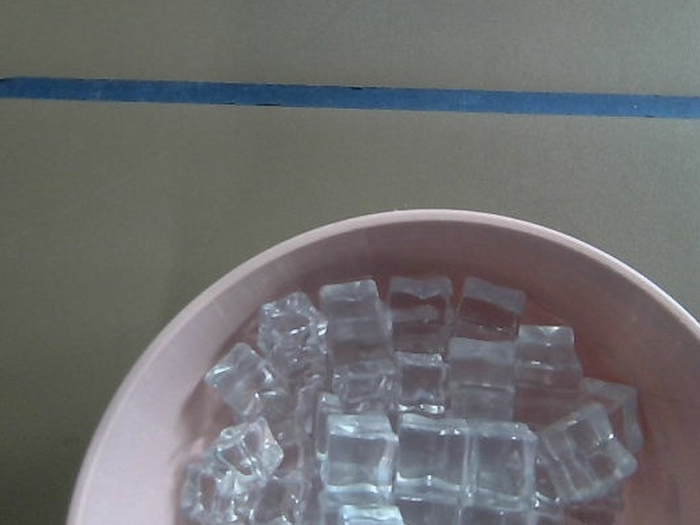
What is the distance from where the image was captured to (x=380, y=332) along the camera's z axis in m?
0.22

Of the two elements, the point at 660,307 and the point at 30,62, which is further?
the point at 30,62

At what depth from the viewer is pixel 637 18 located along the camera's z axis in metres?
0.28

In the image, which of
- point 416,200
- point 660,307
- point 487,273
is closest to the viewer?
point 660,307

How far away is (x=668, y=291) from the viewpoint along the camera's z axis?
26.9 centimetres

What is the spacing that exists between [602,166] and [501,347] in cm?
10.7

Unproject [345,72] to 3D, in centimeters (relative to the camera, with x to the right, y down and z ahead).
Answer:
(-0.2, -8.6, 27.7)

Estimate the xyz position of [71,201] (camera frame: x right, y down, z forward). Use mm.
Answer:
(-124, -27, 277)

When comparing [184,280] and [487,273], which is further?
[184,280]

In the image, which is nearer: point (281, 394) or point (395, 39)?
point (281, 394)

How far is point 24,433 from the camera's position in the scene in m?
0.27

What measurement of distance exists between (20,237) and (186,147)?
83mm

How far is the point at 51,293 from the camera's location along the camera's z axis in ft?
0.90

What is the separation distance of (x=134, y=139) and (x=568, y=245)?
0.20m

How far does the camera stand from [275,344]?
0.22m

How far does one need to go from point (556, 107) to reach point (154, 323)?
7.95 inches

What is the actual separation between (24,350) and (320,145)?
15.7cm

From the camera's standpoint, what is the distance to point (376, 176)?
0.27 meters

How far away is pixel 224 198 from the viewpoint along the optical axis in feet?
0.90

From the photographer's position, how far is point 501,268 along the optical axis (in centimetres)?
20.8

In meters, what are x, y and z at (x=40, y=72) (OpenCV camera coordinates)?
(-0.140, -0.086, 0.280)

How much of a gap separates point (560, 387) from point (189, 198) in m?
0.17

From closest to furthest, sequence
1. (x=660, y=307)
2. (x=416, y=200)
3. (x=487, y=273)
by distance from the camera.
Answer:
(x=660, y=307), (x=487, y=273), (x=416, y=200)
